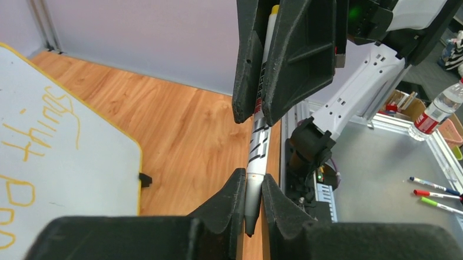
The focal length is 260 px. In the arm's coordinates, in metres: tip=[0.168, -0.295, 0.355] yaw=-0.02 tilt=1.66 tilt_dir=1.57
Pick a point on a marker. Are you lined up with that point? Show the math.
Marker: at (261, 132)
Spot straight below the gripper: (253, 175)
Gap right in the picture ≈ -0.002 m
Gap up in the picture ≈ 0.000 m
Picture right, in the arm's axes = (cos(yaw), sin(yaw)) = (cos(-0.02), sin(-0.02)) = (1.000, -0.020)
Picture up, in the arm's axes = (-sin(yaw), cos(yaw)) = (0.020, 1.000)
Move = gap right × picture right + gap up × picture up = -0.002 × (1.000, -0.020) + 0.000 × (0.020, 1.000) = (-0.002, 0.000) m
Goal = tip + move = (0.168, -0.295) + (-0.002, 0.000) = (0.166, -0.295) m
Length of the move = √((-0.002)² + 0.000²) = 0.002 m
Lined up (within 0.02 m)? 0.002 < 0.02, so yes
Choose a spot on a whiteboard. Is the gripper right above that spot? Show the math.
Whiteboard: at (72, 158)
Spot straight below the gripper: (253, 175)
Gap right in the picture ≈ -0.228 m
Gap up in the picture ≈ 0.141 m
Picture right, in the arm's axes = (cos(yaw), sin(yaw)) = (cos(-0.02), sin(-0.02)) = (1.000, -0.020)
Picture up, in the arm's axes = (-sin(yaw), cos(yaw)) = (0.020, 1.000)
Move = gap right × picture right + gap up × picture up = -0.228 × (1.000, -0.020) + 0.141 × (0.020, 1.000) = (-0.225, 0.146) m
Goal = tip + move = (0.168, -0.295) + (-0.225, 0.146) = (-0.057, -0.149) m
Length of the move = √((-0.225)² + 0.146²) = 0.268 m
Lined up (within 0.02 m)? 0.268 ≥ 0.02, so no
